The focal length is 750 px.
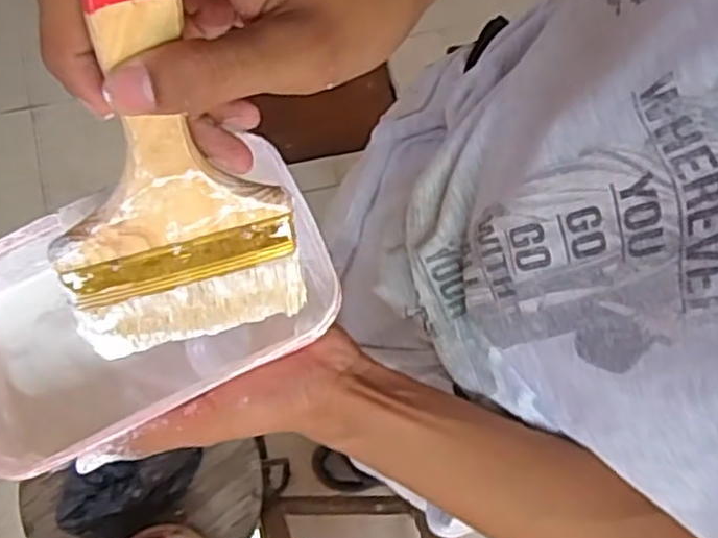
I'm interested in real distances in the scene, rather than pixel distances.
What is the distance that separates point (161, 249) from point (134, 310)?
0.121 ft

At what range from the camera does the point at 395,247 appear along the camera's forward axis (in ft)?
1.625

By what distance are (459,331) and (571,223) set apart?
116 millimetres

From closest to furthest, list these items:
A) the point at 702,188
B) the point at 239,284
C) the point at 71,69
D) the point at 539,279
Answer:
the point at 71,69
the point at 702,188
the point at 239,284
the point at 539,279

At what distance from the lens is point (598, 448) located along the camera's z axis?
344 millimetres

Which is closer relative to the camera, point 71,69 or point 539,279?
point 71,69

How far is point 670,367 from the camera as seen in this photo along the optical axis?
10.88 inches

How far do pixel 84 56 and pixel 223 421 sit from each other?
0.225 meters

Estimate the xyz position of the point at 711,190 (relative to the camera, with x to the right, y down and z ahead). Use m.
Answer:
(0.119, -0.027, 0.269)

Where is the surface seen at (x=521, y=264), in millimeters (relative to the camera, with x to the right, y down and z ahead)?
(73, -3, 353)

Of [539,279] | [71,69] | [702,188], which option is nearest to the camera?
[71,69]

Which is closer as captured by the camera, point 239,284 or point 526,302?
point 239,284

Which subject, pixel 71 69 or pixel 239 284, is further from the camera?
pixel 239 284

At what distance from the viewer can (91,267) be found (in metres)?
0.276

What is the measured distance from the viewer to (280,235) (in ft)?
0.977

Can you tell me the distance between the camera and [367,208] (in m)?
0.551

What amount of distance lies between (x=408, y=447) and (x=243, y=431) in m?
0.086

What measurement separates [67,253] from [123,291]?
3.3 centimetres

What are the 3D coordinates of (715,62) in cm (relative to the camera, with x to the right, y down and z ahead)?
(11.2, -6.7, 24.9)

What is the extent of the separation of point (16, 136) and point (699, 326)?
1534 millimetres

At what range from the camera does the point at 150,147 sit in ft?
0.790

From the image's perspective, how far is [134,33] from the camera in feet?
0.678

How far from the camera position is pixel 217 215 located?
277mm
